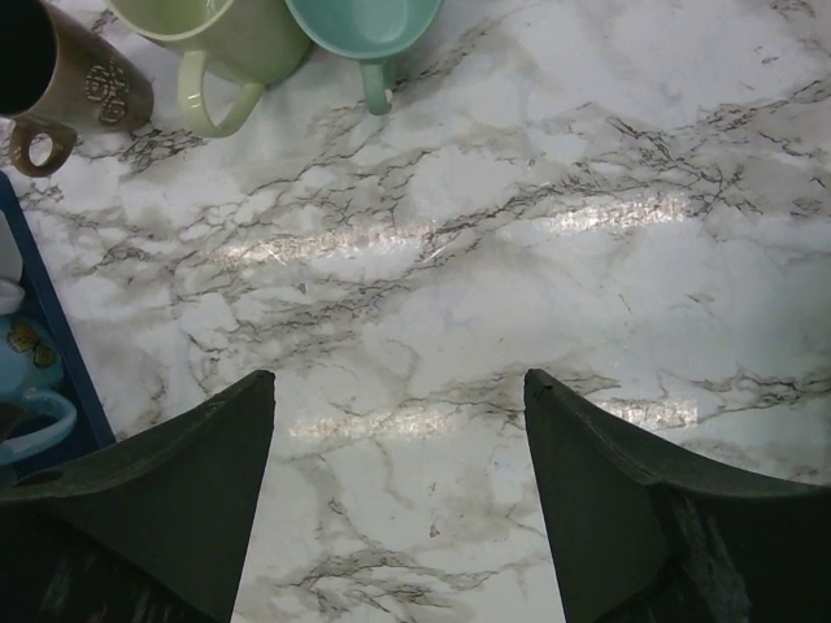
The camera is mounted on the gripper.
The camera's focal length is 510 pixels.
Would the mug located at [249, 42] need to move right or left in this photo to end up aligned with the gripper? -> Right
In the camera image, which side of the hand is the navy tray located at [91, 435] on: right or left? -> Left
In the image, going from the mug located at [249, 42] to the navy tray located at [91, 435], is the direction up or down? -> Down
